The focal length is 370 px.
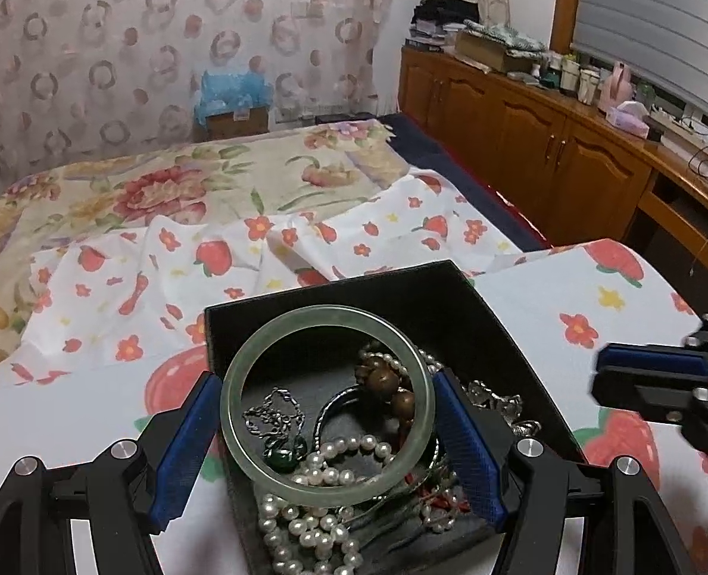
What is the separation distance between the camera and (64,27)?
3.106 feet

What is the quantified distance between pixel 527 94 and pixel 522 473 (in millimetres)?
1555

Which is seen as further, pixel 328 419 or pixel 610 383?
pixel 328 419

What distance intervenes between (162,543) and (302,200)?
82.6 centimetres

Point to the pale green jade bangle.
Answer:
(327, 401)

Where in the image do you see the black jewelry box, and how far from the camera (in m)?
(454, 306), 0.189 m

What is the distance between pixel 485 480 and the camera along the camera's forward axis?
2.83 inches

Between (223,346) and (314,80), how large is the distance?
1943 mm

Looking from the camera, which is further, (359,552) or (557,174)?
(557,174)

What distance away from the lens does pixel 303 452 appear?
6.31 inches

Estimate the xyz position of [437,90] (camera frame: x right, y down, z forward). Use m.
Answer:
(0.459, -1.035, 1.699)

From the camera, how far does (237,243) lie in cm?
67.1

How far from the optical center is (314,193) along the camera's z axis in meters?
0.903

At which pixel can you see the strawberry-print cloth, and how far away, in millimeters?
(567, 288), 271 millimeters

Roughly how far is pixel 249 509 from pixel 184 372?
0.331 feet

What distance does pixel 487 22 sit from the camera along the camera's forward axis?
147.9cm

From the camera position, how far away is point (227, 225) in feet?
2.321

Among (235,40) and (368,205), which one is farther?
(235,40)

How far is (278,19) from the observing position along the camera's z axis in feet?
4.762

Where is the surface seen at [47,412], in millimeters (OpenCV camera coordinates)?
(-184, 78, 154)
